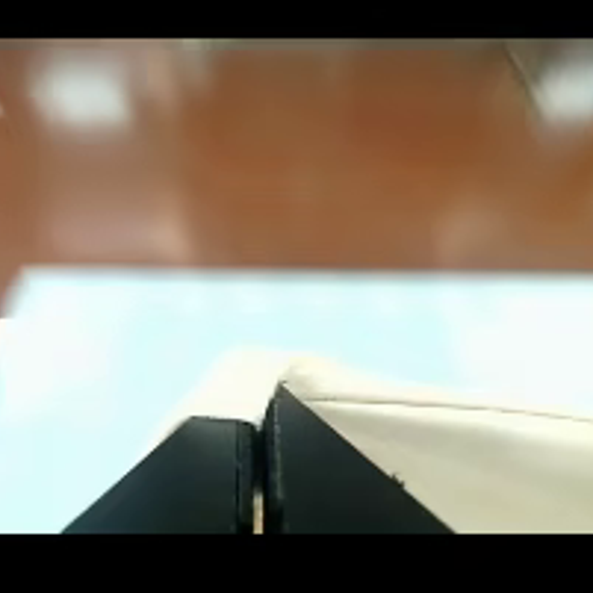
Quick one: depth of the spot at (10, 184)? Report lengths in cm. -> Close to 93.9 centimetres.
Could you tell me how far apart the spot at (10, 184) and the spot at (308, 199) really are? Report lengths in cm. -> I'd say 40.1 centimetres.
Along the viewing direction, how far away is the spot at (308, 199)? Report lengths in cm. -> Somewhere near 93.8 centimetres.
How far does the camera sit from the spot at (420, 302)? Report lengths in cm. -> Roughly 81.1 centimetres from the viewpoint.
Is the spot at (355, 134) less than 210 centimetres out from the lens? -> yep
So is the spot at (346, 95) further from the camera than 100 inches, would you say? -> nope
